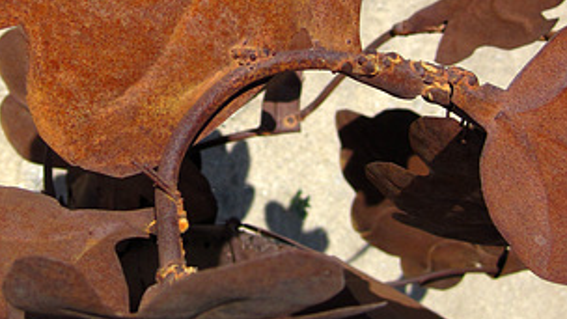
Tell me how far into the scene the smaller metal leaf seen at (x=187, y=293) sits, measured from the camera. [centimeters] About 37.6 cm
